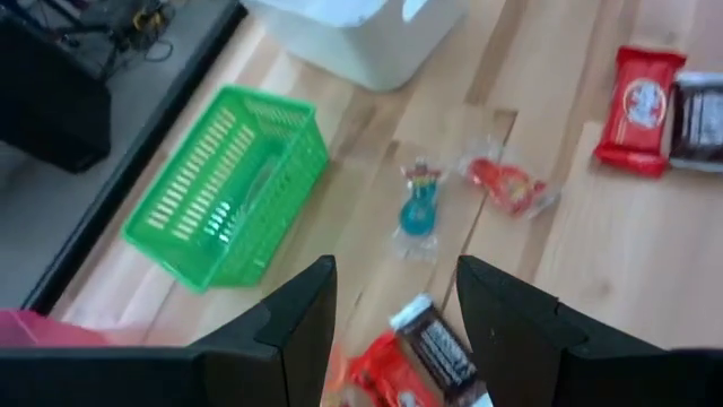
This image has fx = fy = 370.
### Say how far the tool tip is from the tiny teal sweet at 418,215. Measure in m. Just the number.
0.151

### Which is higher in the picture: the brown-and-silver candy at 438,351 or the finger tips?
The finger tips

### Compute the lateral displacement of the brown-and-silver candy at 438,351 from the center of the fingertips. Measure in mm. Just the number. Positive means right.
33

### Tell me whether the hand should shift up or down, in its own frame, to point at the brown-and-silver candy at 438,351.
down

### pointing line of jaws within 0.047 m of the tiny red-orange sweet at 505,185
No

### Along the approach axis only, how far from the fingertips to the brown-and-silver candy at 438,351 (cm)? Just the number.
7.5

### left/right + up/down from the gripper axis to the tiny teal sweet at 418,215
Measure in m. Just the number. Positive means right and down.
[0.027, 0.038]

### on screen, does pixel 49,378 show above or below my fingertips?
Below

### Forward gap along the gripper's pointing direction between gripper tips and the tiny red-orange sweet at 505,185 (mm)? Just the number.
137

